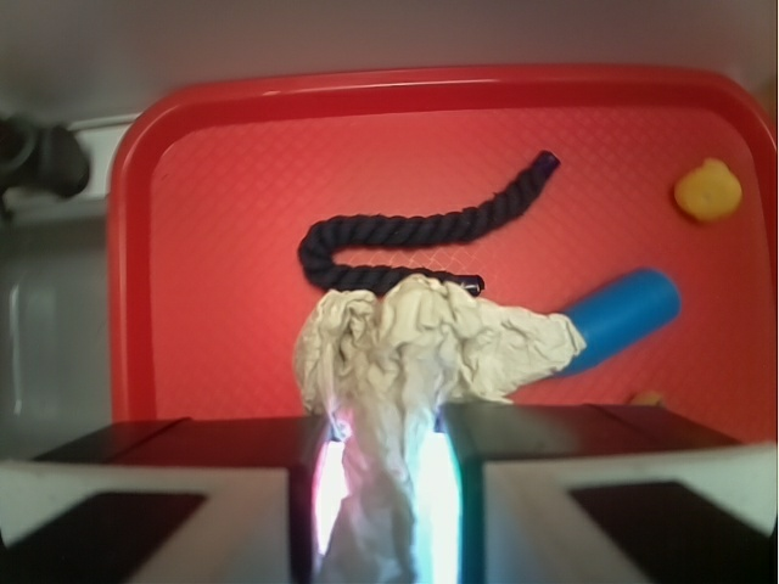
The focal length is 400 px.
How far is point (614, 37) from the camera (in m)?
0.214
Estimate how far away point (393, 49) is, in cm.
22.1
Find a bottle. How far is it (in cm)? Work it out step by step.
Pixel: (621, 318)
Edge pixels: (593, 292), (626, 349)
Size in pixels = √((626 − 593)² + (349 − 292)²) = 66 px
True size ≈ 3.6 cm
Distance from the camera = focal length × true size ÷ size in pixels = 400 × 3.6 ÷ 66 = 21.8 cm
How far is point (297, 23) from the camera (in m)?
0.199
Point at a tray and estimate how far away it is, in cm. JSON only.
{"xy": [219, 219], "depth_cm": 24.3}
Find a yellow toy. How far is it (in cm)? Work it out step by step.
Pixel: (707, 190)
Edge pixels: (684, 212), (734, 175)
Size in pixels = √((734 − 684)² + (212 − 175)²) = 62 px
True size ≈ 3.5 cm
Distance from the camera = focal length × true size ÷ size in pixels = 400 × 3.5 ÷ 62 = 22.6 cm
